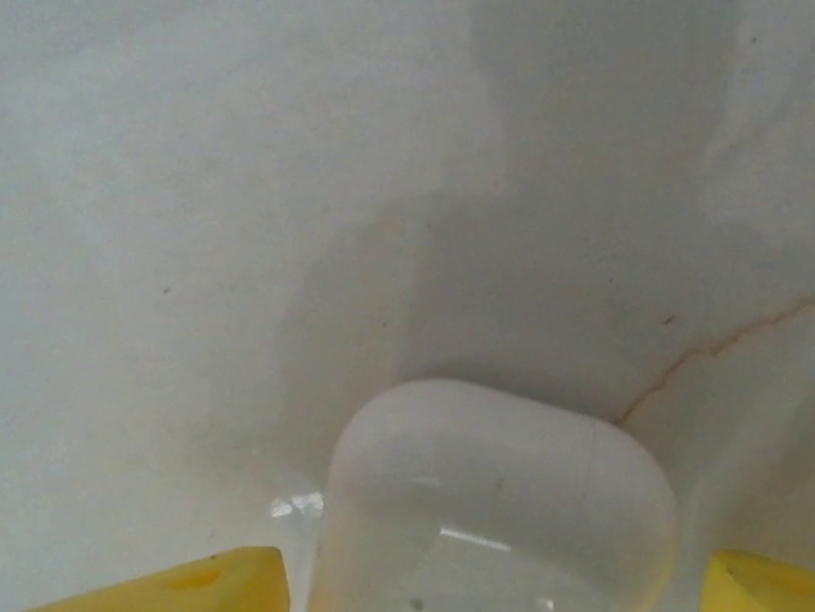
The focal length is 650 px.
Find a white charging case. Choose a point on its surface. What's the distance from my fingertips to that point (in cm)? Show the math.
Where the fingertips would meet: at (493, 580), depth ≈ 9.4 cm
White charging case: at (488, 563), depth ≈ 6.8 cm
Ahead = object depth − fingertip depth = 6.8 − 9.4 = -2.6 cm
Right of the fingertips ≈ -0.1 cm
Down from the fingertips ≈ -1.1 cm
Distance = √(ahead² + right² + down²) = √((-2.6)² + (-0.1)² + (-1.1)²) = 2.8 cm
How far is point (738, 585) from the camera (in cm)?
8.0
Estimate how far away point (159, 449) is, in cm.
10.2
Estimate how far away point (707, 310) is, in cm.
8.1
